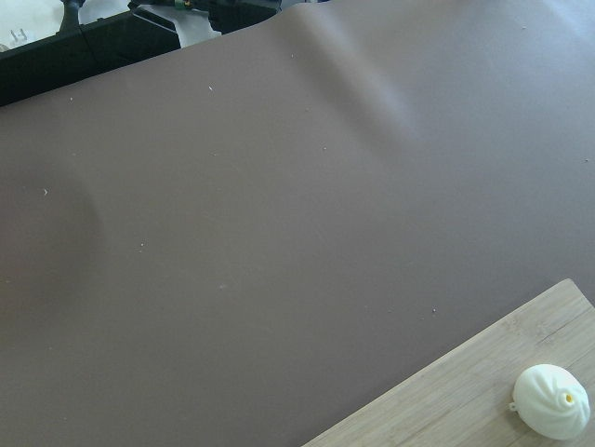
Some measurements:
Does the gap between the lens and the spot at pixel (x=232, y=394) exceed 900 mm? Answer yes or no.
no
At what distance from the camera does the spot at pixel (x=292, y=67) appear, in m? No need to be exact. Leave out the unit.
0.55
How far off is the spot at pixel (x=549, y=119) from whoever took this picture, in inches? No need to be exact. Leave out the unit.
21
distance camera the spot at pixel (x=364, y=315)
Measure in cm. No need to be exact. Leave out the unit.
42
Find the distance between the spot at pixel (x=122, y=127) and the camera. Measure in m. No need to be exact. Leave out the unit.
0.50
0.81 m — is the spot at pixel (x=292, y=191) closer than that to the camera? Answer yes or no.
yes
